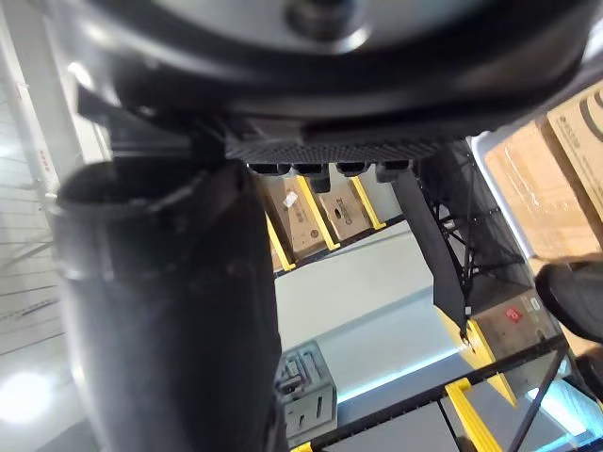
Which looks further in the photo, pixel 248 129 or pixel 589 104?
pixel 589 104

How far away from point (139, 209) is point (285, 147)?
3.8 centimetres

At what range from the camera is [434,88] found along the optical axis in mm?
54

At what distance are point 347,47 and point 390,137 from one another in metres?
0.026

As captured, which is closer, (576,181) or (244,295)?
(244,295)

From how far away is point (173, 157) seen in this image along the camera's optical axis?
5.4 cm

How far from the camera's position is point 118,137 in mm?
53

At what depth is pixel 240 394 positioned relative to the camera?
0.061 meters

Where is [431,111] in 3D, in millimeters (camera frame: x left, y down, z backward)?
(-25, -25, -58)

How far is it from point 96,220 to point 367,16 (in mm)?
54

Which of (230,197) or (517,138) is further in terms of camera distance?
(517,138)

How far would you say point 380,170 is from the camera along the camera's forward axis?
4.25 inches

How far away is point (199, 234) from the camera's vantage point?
0.052 meters

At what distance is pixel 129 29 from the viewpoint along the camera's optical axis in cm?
4.5

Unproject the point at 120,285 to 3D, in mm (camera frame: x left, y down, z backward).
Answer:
(31, 9, -47)

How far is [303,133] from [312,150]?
0.037ft

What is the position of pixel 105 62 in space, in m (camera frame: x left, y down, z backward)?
(0.035, -0.030, -0.049)

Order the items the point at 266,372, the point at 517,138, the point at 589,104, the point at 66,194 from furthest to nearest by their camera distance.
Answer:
the point at 517,138, the point at 589,104, the point at 266,372, the point at 66,194

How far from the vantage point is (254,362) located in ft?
0.213

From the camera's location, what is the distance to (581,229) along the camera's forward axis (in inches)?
15.90

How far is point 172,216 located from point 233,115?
24 mm

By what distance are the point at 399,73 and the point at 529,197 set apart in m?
0.564

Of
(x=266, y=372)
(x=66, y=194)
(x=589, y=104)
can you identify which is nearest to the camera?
(x=66, y=194)
